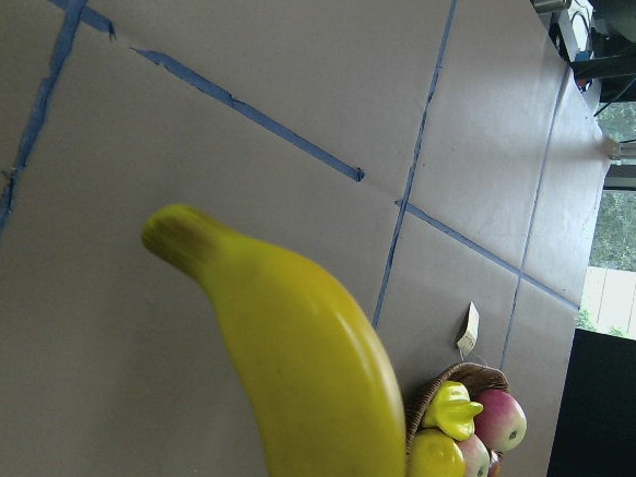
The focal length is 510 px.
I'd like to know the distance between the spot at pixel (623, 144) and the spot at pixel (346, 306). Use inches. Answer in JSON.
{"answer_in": 51.9}
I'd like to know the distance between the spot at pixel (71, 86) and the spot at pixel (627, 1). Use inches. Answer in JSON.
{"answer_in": 39.1}
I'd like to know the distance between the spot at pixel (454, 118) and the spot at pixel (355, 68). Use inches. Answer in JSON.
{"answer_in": 8.3}
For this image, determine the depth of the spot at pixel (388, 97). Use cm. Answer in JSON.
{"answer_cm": 55.0}
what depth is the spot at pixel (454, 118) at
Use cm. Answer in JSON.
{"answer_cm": 66.1}
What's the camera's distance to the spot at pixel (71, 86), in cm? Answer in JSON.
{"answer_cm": 30.8}
